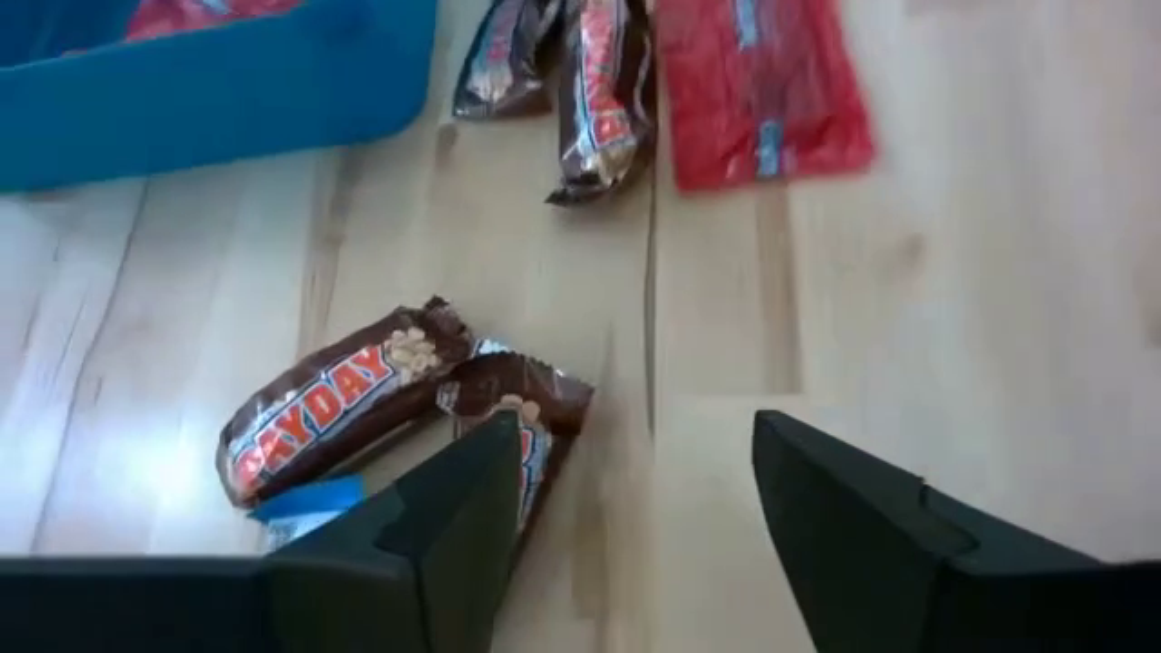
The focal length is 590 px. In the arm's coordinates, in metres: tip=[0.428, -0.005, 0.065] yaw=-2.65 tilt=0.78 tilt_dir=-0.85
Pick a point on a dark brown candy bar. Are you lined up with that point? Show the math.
Dark brown candy bar: pixel (345, 399)
Where the gripper would land if lowered vertically: (673, 487)
Error right in the picture ≈ -0.094 m
Error up in the picture ≈ 0.024 m
Picture right, in the arm's axes = (cos(yaw), sin(yaw)) = (cos(-2.65), sin(-2.65)) = (-0.882, -0.472)
Picture up, in the arm's axes = (-sin(yaw), cos(yaw)) = (0.472, -0.882)
Move = error right × picture right + error up × picture up = -0.094 × (-0.882, -0.472) + 0.024 × (0.472, -0.882) = (0.094, 0.023) m
New position = tip + move = (0.428, -0.005) + (0.094, 0.023) = (0.522, 0.018) m
Distance to move = √(0.094² + 0.023²) = 0.097 m
Lined up (within 0.02 m)? 0.097 ≥ 0.02, so no
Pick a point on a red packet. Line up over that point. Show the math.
Red packet: pixel (768, 111)
Where the gripper would land if lowered vertically: (673, 487)
Error right in the picture ≈ 0.040 m
Error up in the picture ≈ 0.118 m
Picture right, in the arm's axes = (cos(yaw), sin(yaw)) = (cos(-2.65), sin(-2.65)) = (-0.882, -0.472)
Picture up, in the arm's axes = (-sin(yaw), cos(yaw)) = (0.472, -0.882)
Move = error right × picture right + error up × picture up = 0.040 × (-0.882, -0.472) + 0.118 × (0.472, -0.882) = (0.020, -0.123) m
New position = tip + move = (0.428, -0.005) + (0.020, -0.123) = (0.448, -0.128) m
Distance to move = √(0.020² + (-0.123)²) = 0.125 m
Lined up before moving (within 0.02 m)? 0.125 ≥ 0.02, so no
